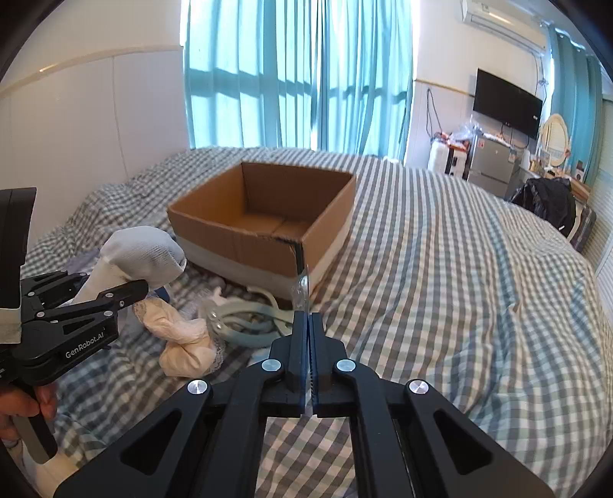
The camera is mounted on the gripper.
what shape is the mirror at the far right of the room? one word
Oval

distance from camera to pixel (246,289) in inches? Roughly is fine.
12 inches.

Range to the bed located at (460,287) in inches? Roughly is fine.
11 inches.

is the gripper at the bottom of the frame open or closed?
It looks closed, with its two fingers together.

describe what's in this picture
A gripper points at a bed with a checked cover holding an open cardboard box and a pile of small items, with another gripper and part of a hand at the left, and teal curtains and a wall-mounted TV behind.

